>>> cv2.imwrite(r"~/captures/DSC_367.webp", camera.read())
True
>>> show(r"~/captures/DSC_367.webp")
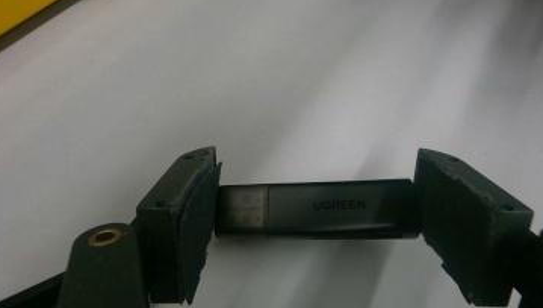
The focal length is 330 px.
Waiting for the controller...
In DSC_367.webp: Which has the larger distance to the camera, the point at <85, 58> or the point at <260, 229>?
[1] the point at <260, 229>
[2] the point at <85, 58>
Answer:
[2]
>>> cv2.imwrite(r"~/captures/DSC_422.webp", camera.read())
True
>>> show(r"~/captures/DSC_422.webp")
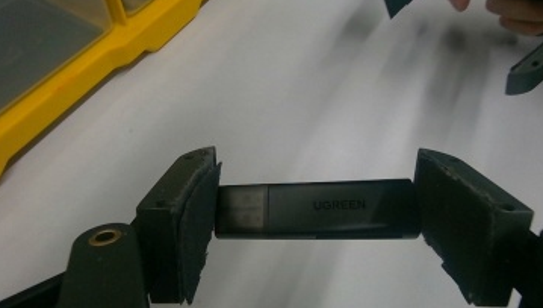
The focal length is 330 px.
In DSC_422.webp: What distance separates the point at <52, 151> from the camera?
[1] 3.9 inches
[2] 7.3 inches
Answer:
[2]
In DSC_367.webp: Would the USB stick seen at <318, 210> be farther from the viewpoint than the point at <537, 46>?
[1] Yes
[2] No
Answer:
[2]
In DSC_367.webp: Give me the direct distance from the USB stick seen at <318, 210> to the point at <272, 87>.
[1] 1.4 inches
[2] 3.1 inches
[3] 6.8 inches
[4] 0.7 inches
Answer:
[2]
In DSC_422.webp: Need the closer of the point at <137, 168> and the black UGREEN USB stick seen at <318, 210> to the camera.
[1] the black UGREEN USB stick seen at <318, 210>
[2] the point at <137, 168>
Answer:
[1]
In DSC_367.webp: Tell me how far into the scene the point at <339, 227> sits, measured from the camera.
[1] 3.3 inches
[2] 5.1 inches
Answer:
[1]
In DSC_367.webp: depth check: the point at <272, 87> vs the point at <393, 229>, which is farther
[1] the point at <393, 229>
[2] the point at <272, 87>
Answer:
[2]
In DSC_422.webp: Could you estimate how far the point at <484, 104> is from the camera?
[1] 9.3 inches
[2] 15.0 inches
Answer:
[1]
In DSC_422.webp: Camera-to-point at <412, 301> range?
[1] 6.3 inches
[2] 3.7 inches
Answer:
[1]
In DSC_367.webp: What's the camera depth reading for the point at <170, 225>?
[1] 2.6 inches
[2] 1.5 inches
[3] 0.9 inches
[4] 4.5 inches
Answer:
[1]
